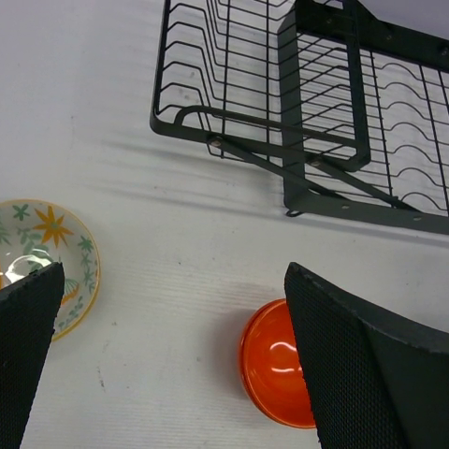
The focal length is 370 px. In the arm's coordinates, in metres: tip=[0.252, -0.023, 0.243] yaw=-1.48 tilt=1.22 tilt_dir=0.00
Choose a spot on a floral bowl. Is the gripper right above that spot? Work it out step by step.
Floral bowl: pixel (21, 263)
Going straight down, the gripper lands at: (123, 334)
Offset right in the picture ≈ -0.100 m
Offset up in the picture ≈ 0.059 m
Picture right, in the arm's axes = (cos(yaw), sin(yaw)) = (cos(-1.48), sin(-1.48)) = (0.091, -0.996)
Picture up, in the arm's axes = (-sin(yaw), cos(yaw)) = (0.996, 0.091)
Move = offset right × picture right + offset up × picture up = -0.100 × (0.091, -0.996) + 0.059 × (0.996, 0.091) = (0.050, 0.105) m
New position = tip + move = (0.252, -0.023) + (0.050, 0.105) = (0.302, 0.082) m
Length of the move = √(0.050² + 0.105²) = 0.116 m
Lined up (within 0.02 m)? 0.116 ≥ 0.02, so no
